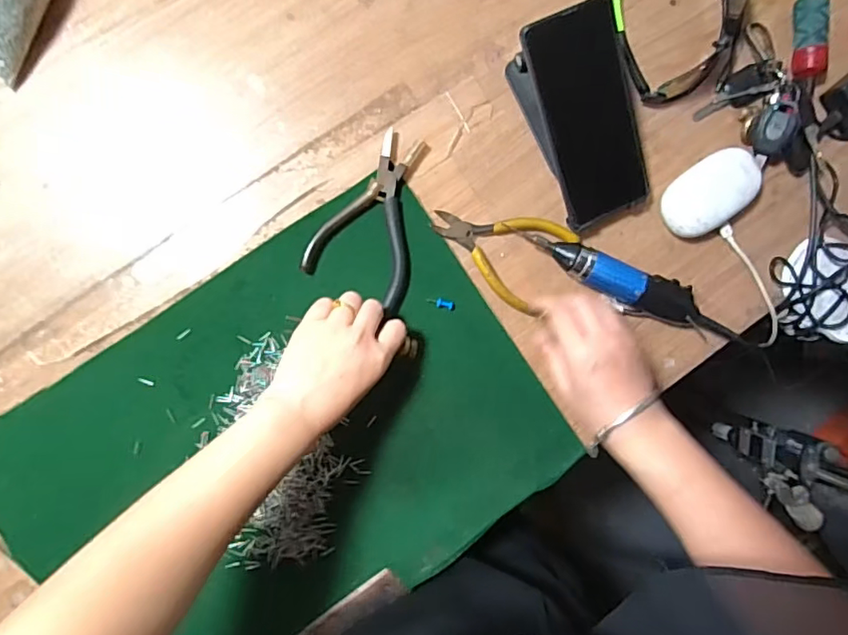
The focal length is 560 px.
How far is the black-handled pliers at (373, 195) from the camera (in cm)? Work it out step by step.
Opposite edges: (389, 128), (396, 316)
Physical span across the line of sight ≈ 15.9 cm
Apparent span = sqrt((396 - 389)^2 + (316 - 128)^2) = 188 px
Depth = focal length * physical span / apparent span = 560 * 15.9 / 188 = 47.4 cm
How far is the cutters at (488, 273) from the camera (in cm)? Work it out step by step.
Opposite edges: (432, 220), (579, 241)
Physical span across the line of sight ≈ 13.0 cm
Apparent span = sqrt((579 - 432)^2 + (241 - 220)^2) = 148 px
Depth = focal length * physical span / apparent span = 560 * 13.0 / 148 = 49.2 cm
